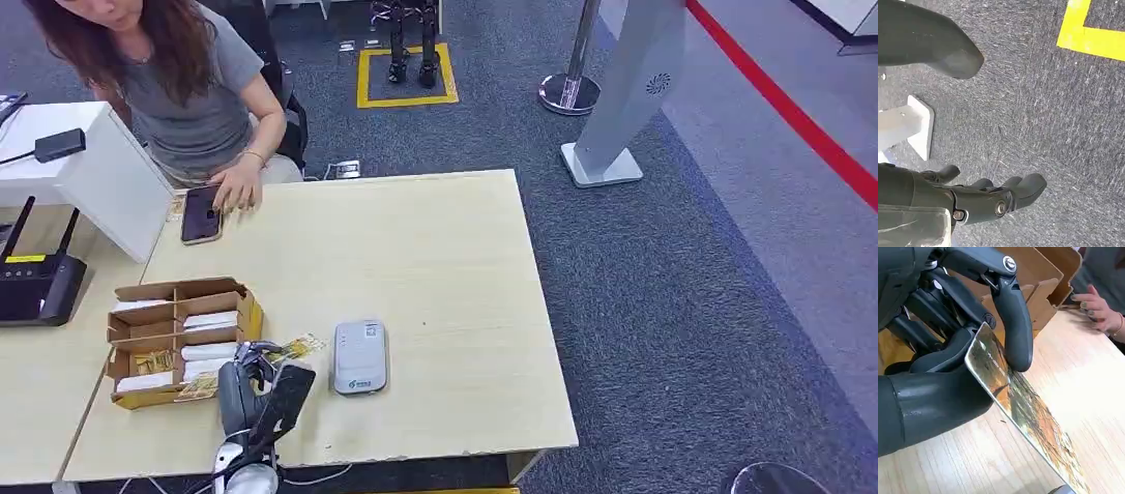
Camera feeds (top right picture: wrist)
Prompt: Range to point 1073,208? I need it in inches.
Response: 25.1 in

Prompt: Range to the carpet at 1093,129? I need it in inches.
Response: 22.4 in

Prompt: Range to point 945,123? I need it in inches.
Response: 39.6 in

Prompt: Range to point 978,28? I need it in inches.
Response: 30.7 in

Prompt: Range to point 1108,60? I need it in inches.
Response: 20.6 in

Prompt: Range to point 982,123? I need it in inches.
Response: 33.1 in

